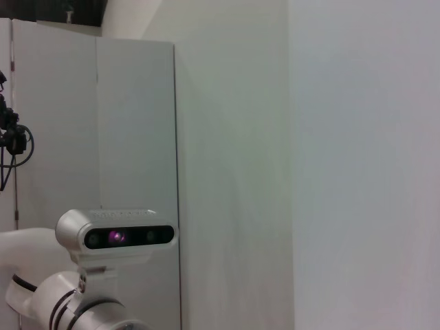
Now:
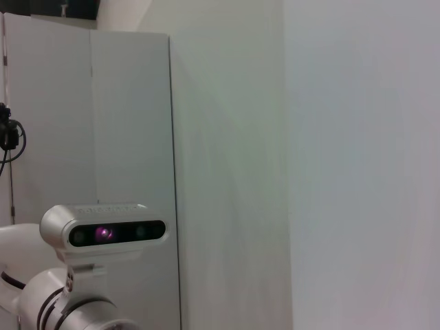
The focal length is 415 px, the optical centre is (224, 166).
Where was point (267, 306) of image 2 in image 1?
[268, 312]
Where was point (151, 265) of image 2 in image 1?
[153, 270]
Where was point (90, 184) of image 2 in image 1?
[94, 189]
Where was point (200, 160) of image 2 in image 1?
[203, 166]
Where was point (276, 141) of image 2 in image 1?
[278, 148]
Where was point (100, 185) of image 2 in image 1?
[104, 190]
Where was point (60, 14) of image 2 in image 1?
[65, 21]
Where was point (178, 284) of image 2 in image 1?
[179, 290]
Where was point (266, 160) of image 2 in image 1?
[269, 167]
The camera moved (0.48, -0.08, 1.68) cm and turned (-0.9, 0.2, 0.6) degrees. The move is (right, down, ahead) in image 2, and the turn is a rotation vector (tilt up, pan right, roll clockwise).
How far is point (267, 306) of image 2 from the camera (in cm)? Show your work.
Match in image 1: (268, 312)
Lens distortion: small
With the camera's turn undone = (268, 312) rotated by (0.9, -0.2, -0.6) degrees = (268, 304)
Shift in y = 304 - 306 = -2 px, too small to triangulate
Depth by eye ≈ 121.0 cm
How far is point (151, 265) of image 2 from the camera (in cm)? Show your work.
Match in image 1: (153, 270)
Lens distortion: small
With the camera's turn undone = (153, 270) rotated by (0.9, -0.2, -0.6) degrees = (153, 264)
Shift in x = 153 - 151 = 2 px, too small to triangulate
Depth by eye ≈ 205.3 cm
